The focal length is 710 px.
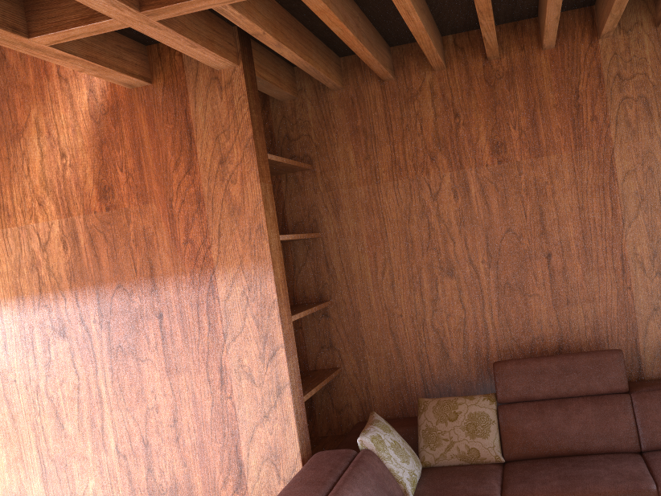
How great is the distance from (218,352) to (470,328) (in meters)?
1.36

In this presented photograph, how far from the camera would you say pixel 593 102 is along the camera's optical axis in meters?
3.56

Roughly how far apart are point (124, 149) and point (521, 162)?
6.44 feet

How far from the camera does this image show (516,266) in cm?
369

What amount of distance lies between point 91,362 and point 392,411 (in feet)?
5.21

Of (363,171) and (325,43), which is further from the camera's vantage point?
(363,171)

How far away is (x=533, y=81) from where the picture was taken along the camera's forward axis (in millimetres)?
3636

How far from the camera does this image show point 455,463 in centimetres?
339

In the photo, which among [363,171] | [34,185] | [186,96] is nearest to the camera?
[186,96]

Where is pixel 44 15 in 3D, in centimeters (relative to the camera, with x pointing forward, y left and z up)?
(247, 96, 78)

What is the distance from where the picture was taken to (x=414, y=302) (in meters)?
3.84

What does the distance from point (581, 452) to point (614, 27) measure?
2.02m

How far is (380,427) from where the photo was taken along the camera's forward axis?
3.29 m

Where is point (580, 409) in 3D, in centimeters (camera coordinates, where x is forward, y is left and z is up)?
(334, -120, -77)

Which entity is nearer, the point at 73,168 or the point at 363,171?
the point at 73,168

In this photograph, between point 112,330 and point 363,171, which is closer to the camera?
point 112,330

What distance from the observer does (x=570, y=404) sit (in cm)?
337

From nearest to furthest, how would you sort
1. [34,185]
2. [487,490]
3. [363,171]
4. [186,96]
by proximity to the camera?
[487,490] < [186,96] < [34,185] < [363,171]

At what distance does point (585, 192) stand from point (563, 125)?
36 centimetres

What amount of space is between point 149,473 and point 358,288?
142 cm

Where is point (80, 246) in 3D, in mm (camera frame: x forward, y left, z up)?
(3409, 1170, 6)

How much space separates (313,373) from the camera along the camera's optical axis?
390 cm

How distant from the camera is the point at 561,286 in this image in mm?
3634
